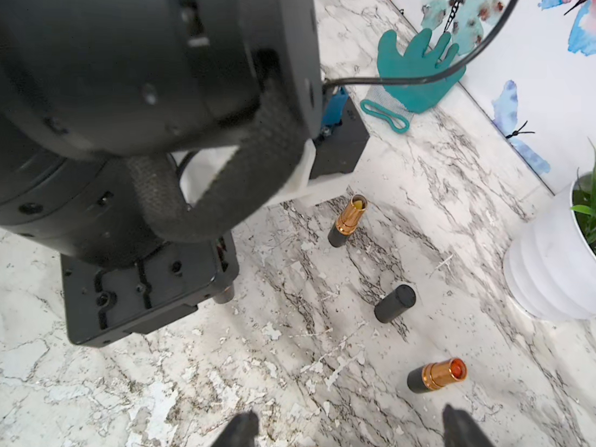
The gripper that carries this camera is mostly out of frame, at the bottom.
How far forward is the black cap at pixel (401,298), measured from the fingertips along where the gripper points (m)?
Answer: Approx. 0.188m.
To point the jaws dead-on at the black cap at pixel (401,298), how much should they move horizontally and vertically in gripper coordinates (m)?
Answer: It's 0.049m right and 0.100m down.
